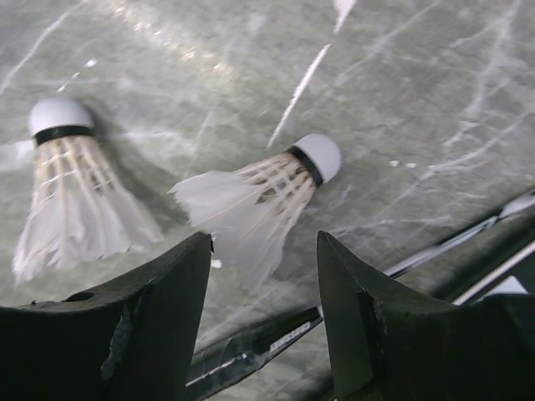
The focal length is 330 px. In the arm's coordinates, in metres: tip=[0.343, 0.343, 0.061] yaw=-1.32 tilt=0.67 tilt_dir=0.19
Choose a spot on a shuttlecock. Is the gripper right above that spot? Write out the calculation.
Shuttlecock: at (249, 206)
Where the gripper would land: (262, 239)
Offset right in the picture ≈ -0.005 m
Offset up in the picture ≈ 0.016 m
Picture right, in the arm's axes = (cos(yaw), sin(yaw)) = (cos(-1.32), sin(-1.32)) = (0.248, -0.969)
Picture up, in the arm's axes = (-sin(yaw), cos(yaw)) = (0.969, 0.248)
Move = offset right × picture right + offset up × picture up = -0.005 × (0.248, -0.969) + 0.016 × (0.969, 0.248) = (0.014, 0.009) m
Goal = tip + move = (0.343, 0.343) + (0.014, 0.009) = (0.357, 0.352) m
Length of the move = √(0.014² + 0.009²) = 0.017 m
Lined up (within 0.02 m)? 0.017 < 0.02, so yes
